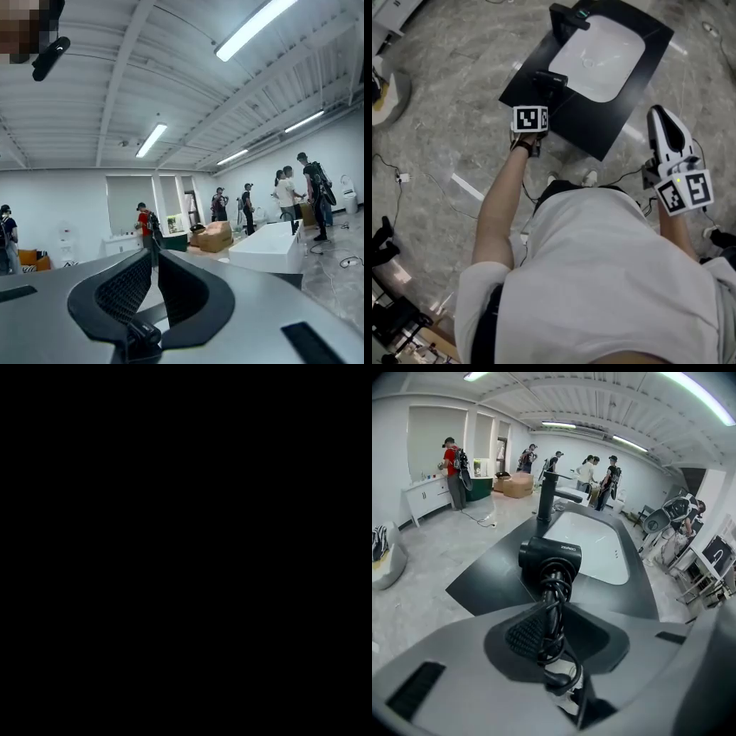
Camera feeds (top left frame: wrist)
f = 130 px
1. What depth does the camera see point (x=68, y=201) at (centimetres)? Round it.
about 237 cm
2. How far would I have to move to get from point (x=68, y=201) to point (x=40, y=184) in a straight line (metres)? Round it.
about 0.87 m
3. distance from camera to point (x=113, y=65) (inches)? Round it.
about 42 in
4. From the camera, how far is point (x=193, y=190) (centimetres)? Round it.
about 501 cm
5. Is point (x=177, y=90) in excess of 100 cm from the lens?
yes
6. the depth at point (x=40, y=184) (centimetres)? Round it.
about 200 cm
